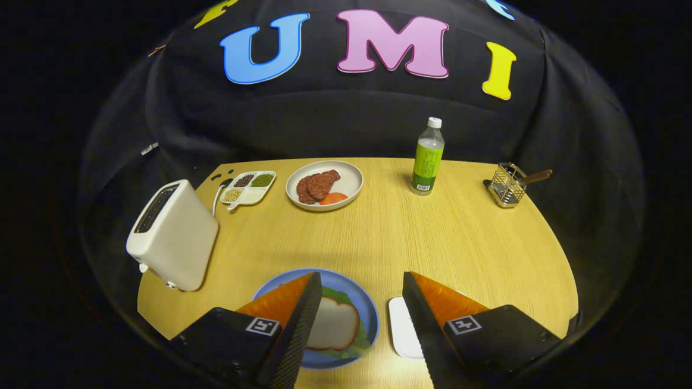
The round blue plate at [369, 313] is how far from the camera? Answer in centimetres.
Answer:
25.2cm
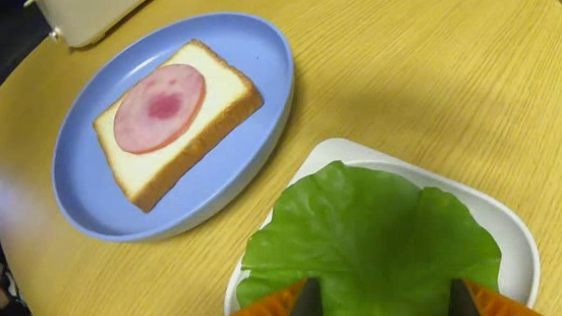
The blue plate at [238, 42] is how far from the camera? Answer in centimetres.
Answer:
27.1cm
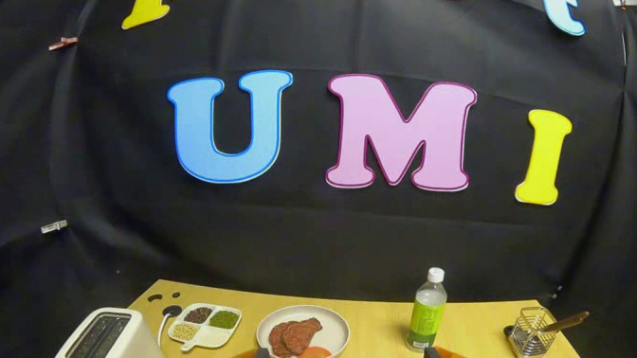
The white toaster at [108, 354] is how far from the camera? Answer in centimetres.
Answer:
31.2cm
